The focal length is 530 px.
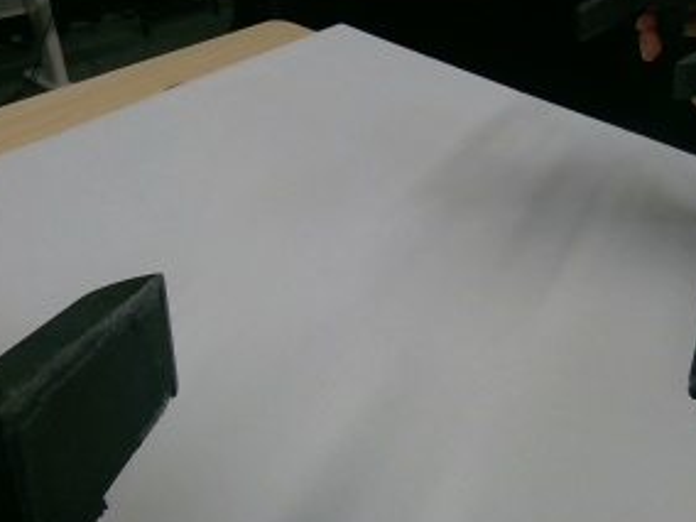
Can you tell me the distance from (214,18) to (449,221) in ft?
7.891

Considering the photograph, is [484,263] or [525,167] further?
[525,167]

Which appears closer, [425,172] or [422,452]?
[422,452]

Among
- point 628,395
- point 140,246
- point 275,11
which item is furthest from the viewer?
point 275,11

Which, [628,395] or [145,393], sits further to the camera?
[628,395]

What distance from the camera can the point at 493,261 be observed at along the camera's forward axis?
1.252 ft

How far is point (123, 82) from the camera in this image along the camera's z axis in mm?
545

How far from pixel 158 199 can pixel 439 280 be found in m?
0.205

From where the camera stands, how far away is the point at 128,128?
1.457 ft

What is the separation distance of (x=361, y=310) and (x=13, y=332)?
0.188 meters

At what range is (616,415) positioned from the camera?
0.296m

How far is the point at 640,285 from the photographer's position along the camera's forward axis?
15.05 inches

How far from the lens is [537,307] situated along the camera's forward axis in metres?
0.352

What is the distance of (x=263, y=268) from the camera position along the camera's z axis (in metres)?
0.347

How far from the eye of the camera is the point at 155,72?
571 millimetres

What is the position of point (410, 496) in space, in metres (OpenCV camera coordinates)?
(0.030, 0.111, 0.249)

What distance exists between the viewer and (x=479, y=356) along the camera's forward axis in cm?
31.6

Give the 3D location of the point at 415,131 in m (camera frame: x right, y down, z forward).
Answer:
(0.065, -0.123, 0.502)

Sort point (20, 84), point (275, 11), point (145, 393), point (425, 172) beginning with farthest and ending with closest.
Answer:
1. point (20, 84)
2. point (275, 11)
3. point (425, 172)
4. point (145, 393)

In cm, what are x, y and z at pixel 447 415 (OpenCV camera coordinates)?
(5.4, 8.3, 28.4)

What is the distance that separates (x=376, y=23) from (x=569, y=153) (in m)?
0.895

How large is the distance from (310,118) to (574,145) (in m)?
0.268

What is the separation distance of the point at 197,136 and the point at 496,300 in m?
0.277
